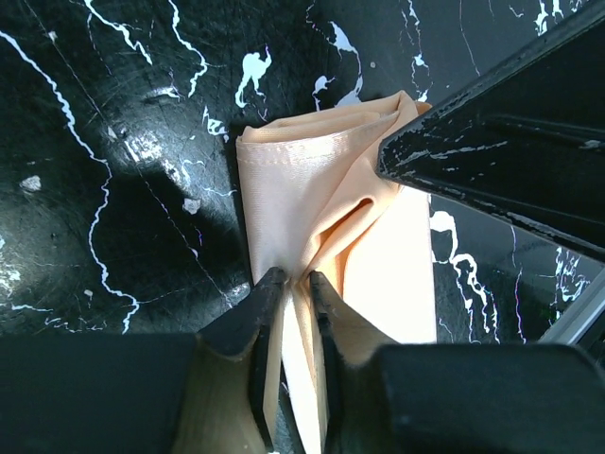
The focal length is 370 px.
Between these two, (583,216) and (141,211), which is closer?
(583,216)

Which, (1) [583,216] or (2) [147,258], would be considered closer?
(1) [583,216]

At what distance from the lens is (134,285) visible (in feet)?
0.438

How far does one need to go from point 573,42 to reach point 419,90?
0.101 metres

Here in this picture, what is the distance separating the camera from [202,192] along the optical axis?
138 millimetres

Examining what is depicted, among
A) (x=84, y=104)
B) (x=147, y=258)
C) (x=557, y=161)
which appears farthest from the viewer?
(x=147, y=258)

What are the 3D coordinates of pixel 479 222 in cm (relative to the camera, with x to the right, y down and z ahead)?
(10.9, -0.5, 22.8)

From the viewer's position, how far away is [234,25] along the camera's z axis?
0.129m

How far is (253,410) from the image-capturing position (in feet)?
0.206

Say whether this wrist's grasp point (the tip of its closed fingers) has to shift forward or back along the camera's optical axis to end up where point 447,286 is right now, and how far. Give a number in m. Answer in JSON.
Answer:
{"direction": "forward", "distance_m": 0.078}

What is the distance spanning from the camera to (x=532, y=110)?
0.293 ft

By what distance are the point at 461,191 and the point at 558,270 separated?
25.4 centimetres

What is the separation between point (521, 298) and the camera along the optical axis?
0.278 metres

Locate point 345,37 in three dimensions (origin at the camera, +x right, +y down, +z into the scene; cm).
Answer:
(1.7, -8.0, 15.2)

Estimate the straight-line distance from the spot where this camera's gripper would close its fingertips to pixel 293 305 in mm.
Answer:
12

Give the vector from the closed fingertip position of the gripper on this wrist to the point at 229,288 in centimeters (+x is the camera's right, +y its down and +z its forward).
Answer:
(-2.9, 0.4, 0.3)

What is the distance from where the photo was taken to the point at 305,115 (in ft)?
0.472

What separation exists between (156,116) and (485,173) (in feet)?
0.344

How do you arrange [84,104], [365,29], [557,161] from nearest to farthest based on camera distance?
[557,161]
[84,104]
[365,29]

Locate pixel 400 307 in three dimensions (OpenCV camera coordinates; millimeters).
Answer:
(47, 37, 178)

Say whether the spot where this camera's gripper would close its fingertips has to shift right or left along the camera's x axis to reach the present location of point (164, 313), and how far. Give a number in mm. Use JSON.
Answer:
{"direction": "left", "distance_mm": 52}

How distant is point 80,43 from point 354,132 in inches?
3.53

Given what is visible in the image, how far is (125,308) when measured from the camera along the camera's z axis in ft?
0.439

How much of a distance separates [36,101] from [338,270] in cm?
11.8

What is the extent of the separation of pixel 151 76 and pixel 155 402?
0.117 metres

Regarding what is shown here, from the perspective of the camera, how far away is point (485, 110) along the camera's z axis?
95 mm

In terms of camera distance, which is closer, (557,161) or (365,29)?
(557,161)
